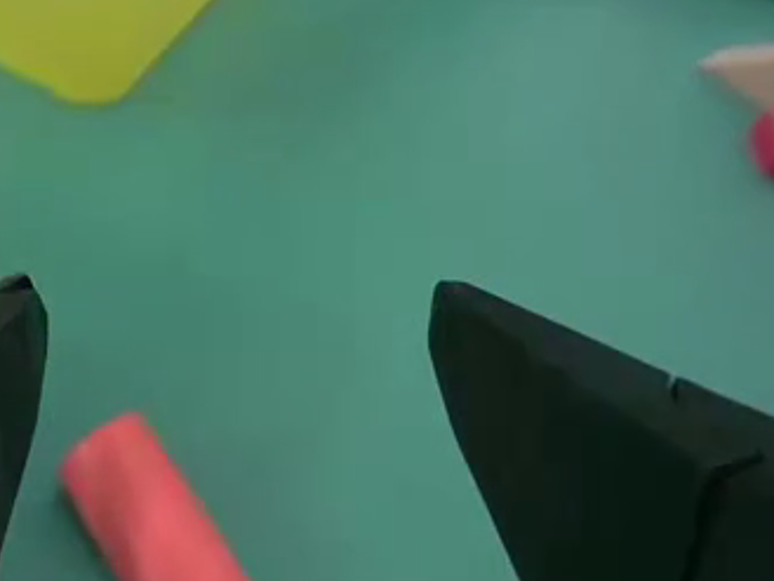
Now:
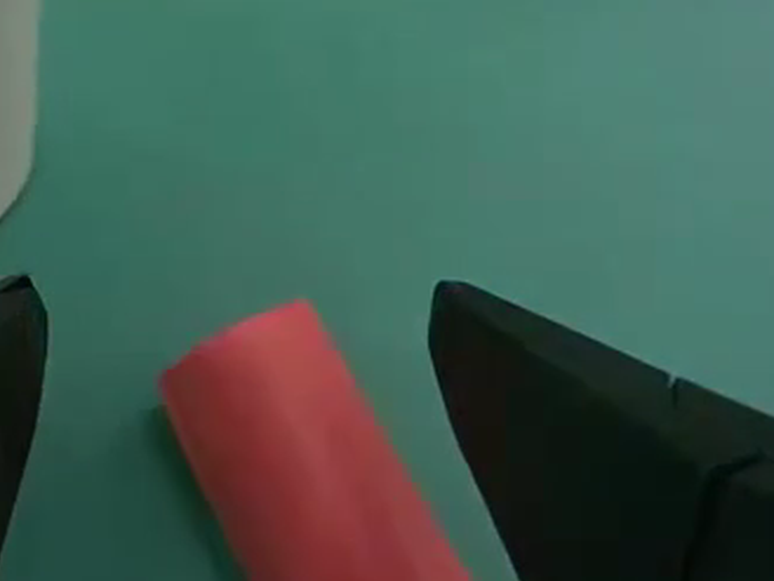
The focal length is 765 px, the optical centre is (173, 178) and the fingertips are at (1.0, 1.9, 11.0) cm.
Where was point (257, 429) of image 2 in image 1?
[117, 490]
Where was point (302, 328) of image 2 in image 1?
[140, 431]
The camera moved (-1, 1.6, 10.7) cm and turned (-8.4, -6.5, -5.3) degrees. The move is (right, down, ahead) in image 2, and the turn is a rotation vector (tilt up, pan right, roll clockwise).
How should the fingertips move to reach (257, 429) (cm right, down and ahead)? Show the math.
Match in image 1: (117, 490)
Lens distortion: small
Corrected for the turn = (117, 490) rotated by (8.4, 6.5, 5.3) degrees = (182, 363)
Disparity in x = 182 - 257 = -75 px
Pixels from centre = 182 - 173 = 9 px
Depth = (focal length * move right - pixels from centre * move ahead) / disparity = (765 * (-1) - 9 * 10.7) / (-75) = (-765 - 96.3) / (-75) = -861.3 / (-75) = 11.5 cm
Right of the camera = (x - centre x) * depth / focal length = (257 - 173) * 11.5 / 765 = 1.3 cm
Down from the camera = (y - centre y) * depth / focal length = (429 - 178) * 11.5 / 765 = 3.8 cm
Offset = (right, down, depth) - fingertips = (1.3, 3.8, 11.5) - (1.0, 1.9, 11.0) = (0.3, 1.9, 0.5) cm
Between the fingers? no
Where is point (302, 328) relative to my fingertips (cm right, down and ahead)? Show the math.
Match in image 1: (140, 431)
Lens distortion: small
Corrected for the turn = (140, 431) rotated by (8.4, 6.5, 5.3) degrees = (209, 312)
Disparity in x = 209 - 302 = -93 px
Pixels from centre = 209 - 173 = 36 px
Depth = (focal length * move right - pixels from centre * move ahead) / disparity = (765 * (-1) - 36 * 10.7) / (-93) = (-765 - 385.2) / (-93) = -1150.2 / (-93) = 12.4 cm
Right of the camera = (x - centre x) * depth / focal length = (302 - 173) * 12.4 / 765 = 2.1 cm
Down from the camera = (y - centre y) * depth / focal length = (328 - 178) * 12.4 / 765 = 2.4 cm
Offset = (right, down, depth) - fingertips = (2.1, 2.4, 12.4) - (1.0, 1.9, 11.0) = (1.1, 0.5, 1.4) cm
Between the fingers? maybe
